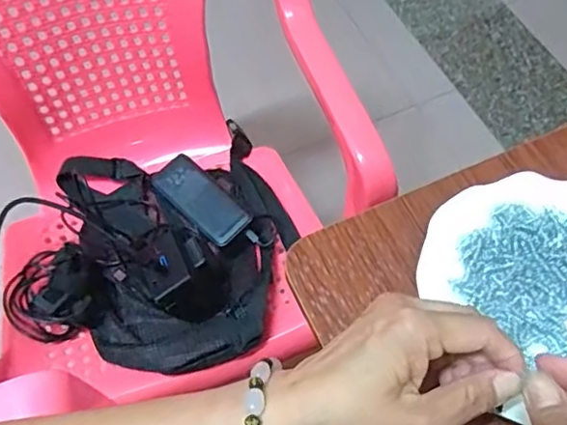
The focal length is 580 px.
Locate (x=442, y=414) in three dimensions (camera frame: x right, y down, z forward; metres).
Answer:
(0.078, 0.099, 0.279)

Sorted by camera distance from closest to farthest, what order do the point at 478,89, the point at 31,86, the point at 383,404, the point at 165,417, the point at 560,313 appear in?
the point at 383,404 → the point at 165,417 → the point at 560,313 → the point at 31,86 → the point at 478,89

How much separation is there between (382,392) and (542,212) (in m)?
0.217

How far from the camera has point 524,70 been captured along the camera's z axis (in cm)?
118.3

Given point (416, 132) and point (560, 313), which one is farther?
point (416, 132)

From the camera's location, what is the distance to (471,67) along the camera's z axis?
1.195m

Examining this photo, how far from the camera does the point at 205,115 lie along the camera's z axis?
726mm

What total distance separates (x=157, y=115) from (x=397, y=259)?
0.412 metres

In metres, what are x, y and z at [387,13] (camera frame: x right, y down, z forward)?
(0.234, -0.447, 1.288)

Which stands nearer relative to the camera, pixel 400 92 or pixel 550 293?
pixel 550 293

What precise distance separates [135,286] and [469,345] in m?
0.431

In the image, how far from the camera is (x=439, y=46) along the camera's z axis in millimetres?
1228

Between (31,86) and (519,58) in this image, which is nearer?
(31,86)

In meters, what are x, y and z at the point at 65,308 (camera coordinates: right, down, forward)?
(-0.223, 0.098, 0.602)

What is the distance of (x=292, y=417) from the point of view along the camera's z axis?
0.950 feet

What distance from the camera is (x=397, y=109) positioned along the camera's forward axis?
1.145 meters

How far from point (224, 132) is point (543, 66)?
2.624 feet

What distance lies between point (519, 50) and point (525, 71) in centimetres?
5.5

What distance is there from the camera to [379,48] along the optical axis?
1.248m

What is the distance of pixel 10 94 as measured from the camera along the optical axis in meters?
0.636

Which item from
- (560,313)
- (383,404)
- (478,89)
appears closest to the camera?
(383,404)

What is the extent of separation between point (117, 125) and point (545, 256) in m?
0.520

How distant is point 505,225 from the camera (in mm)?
413
